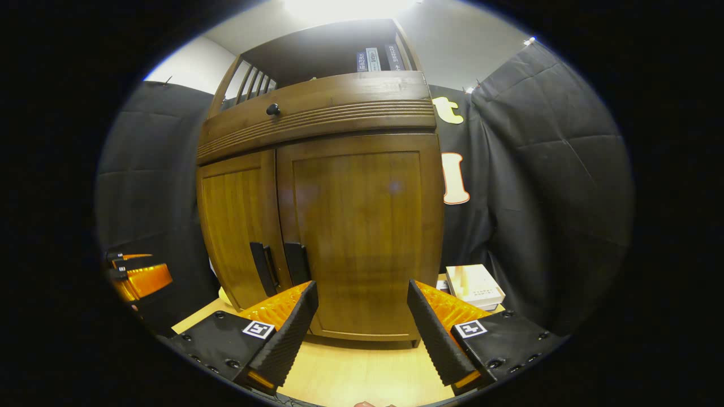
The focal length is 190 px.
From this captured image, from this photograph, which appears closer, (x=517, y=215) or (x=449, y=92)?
(x=517, y=215)

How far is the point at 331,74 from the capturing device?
616 mm

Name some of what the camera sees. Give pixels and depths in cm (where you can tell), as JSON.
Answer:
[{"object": "black cloth wall", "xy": [543, 187]}, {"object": "small white box", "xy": [474, 286], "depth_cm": 48.0}]

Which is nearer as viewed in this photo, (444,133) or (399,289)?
(399,289)

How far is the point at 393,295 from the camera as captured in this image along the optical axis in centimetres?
30.8

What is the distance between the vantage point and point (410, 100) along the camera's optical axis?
0.247 m

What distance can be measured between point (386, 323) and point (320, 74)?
1.077 m

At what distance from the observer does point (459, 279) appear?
54.8cm

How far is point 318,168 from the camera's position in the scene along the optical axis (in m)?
0.283

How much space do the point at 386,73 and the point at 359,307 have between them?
52.2 centimetres

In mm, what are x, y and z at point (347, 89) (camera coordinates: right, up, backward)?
(-28, 241, -257)

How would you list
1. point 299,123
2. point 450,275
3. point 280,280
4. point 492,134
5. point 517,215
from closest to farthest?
point 299,123 → point 280,280 → point 450,275 → point 517,215 → point 492,134

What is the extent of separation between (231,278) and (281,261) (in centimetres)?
21.0

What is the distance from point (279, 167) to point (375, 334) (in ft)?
1.551

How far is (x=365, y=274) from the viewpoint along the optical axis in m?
0.306

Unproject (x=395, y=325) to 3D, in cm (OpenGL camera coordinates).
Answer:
(7.3, -30.1, -32.5)

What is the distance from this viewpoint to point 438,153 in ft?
0.831

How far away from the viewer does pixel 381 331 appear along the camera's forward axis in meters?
0.336
